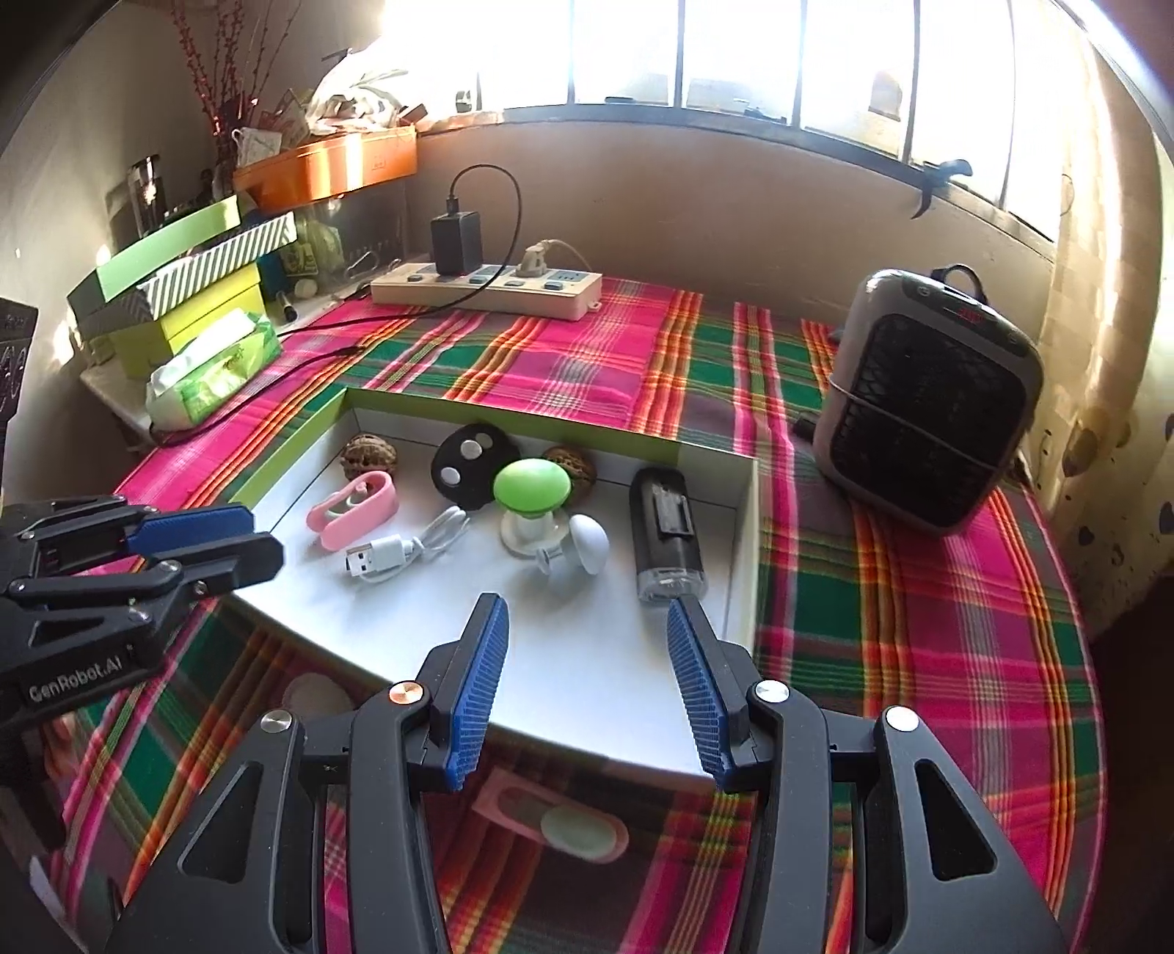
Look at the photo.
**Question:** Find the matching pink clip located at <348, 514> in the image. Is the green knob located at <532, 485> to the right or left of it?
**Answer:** right

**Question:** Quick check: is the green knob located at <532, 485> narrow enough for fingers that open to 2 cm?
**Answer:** No

